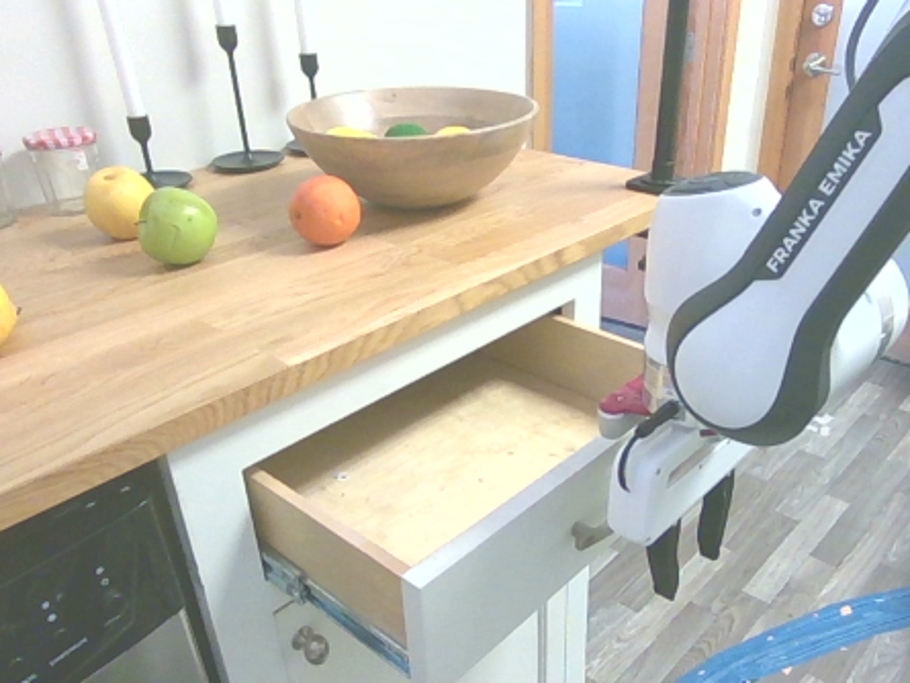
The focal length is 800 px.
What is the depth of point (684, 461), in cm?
60.5
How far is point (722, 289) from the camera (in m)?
0.445
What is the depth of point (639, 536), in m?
0.583
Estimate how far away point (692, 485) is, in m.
0.621
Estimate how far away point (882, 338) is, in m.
0.486
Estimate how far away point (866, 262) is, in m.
0.392
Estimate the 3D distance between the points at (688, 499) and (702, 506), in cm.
9.4
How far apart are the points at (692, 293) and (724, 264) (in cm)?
2.9
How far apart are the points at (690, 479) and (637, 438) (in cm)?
7.9
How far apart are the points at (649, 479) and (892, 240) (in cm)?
24.5
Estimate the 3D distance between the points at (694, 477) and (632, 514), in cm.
7.0
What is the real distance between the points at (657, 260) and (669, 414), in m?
0.114
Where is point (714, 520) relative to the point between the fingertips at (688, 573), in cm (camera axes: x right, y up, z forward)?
2.3, 4.7, 0.0
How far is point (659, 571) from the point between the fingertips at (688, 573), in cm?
5.6
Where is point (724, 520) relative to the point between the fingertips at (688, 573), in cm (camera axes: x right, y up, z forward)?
3.3, 4.6, 0.2
